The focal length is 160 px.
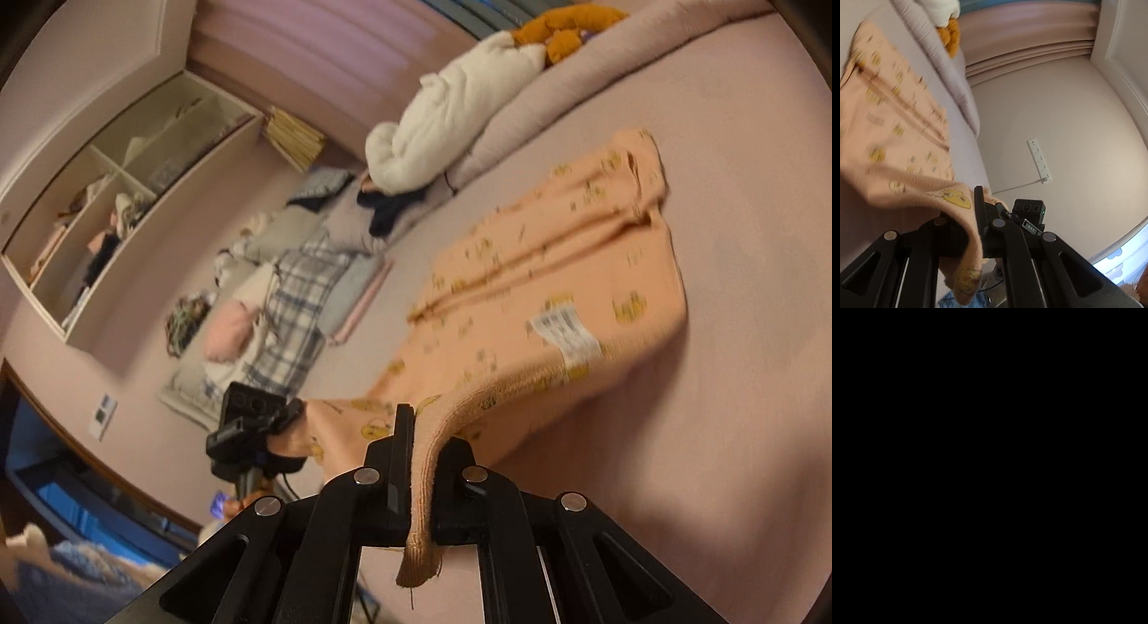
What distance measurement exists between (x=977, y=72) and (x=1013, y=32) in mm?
614

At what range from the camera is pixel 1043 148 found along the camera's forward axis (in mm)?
1501

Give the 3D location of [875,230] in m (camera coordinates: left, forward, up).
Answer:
(0.118, 0.119, -0.081)

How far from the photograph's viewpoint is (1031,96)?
163.0 centimetres

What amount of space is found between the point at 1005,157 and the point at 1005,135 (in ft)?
0.74

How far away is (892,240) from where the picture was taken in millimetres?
62

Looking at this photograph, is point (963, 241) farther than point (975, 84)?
No

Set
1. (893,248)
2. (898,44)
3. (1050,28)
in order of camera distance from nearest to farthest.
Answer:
(893,248), (898,44), (1050,28)

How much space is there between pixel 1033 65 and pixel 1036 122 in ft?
2.52

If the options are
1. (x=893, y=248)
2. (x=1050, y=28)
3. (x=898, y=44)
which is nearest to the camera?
(x=893, y=248)

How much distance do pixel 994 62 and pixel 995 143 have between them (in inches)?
34.89

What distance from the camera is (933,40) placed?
48.0cm

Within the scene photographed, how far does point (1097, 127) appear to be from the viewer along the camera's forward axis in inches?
57.42

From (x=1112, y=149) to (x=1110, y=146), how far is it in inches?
1.54

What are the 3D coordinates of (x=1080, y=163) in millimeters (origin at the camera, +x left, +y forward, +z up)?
(-848, 1414, -89)

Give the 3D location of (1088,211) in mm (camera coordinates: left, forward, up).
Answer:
(-924, 1288, -549)

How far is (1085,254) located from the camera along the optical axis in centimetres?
117.0

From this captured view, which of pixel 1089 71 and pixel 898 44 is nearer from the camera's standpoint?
pixel 898 44

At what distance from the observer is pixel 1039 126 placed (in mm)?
1551

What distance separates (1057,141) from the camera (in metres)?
1.50

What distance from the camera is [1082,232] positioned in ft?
4.09

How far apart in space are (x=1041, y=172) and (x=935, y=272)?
148.1 cm
